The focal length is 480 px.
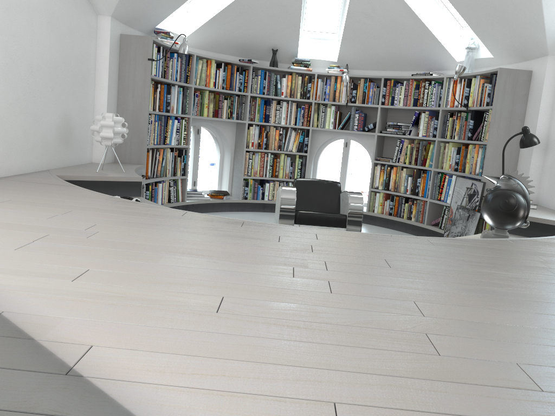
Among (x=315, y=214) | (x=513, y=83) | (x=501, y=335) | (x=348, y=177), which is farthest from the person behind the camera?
(x=348, y=177)

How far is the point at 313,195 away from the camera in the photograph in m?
5.12

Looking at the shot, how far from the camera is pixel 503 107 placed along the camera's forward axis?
5041 millimetres

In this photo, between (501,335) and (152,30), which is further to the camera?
(152,30)

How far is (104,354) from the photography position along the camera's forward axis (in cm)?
105

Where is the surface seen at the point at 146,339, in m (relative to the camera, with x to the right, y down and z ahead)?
(-0.31, 0.35, 1.14)

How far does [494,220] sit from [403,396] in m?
2.89

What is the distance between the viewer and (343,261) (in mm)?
2004

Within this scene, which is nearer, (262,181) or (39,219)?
(39,219)

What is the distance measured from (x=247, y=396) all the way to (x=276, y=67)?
20.2 feet

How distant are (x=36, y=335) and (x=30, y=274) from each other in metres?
0.46

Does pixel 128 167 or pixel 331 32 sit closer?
pixel 128 167

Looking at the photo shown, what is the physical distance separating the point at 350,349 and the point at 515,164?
4.63 m

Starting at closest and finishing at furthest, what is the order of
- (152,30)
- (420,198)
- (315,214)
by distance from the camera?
(315,214), (152,30), (420,198)

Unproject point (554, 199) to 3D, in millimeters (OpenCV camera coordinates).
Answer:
(2647, 57, 4588)

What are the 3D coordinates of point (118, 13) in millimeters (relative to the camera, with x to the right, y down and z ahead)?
(-1586, -1806, 4808)

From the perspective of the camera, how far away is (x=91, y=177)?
155 inches

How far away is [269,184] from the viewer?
6951mm

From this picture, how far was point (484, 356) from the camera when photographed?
48.0 inches

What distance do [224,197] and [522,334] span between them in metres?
5.49

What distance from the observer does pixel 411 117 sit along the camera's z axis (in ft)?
21.8

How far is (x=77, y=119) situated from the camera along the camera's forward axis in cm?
456

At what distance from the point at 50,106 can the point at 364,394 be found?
12.6ft
